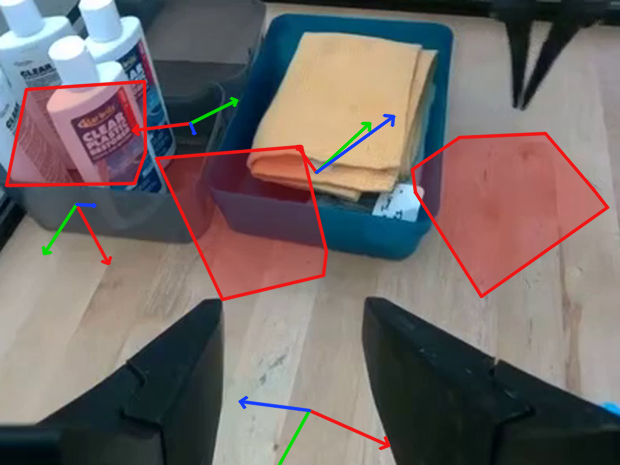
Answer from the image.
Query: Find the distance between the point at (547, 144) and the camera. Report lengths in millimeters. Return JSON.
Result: {"answer_mm": 517}
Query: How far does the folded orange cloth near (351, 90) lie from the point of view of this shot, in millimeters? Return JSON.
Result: {"answer_mm": 465}
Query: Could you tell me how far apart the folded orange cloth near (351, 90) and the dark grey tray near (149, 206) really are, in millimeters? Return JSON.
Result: {"answer_mm": 210}
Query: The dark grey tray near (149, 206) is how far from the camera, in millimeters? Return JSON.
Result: {"answer_mm": 403}
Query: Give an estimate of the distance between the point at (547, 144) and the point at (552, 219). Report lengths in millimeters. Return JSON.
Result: {"answer_mm": 91}
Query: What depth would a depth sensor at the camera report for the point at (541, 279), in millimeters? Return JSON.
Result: {"answer_mm": 432}
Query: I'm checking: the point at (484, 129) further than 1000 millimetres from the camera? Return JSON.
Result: {"answer": false}
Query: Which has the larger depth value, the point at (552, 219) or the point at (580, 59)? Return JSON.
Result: {"answer": "point at (580, 59)"}
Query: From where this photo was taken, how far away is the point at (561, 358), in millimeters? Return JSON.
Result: {"answer_mm": 394}
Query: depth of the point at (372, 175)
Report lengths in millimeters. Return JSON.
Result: {"answer_mm": 417}
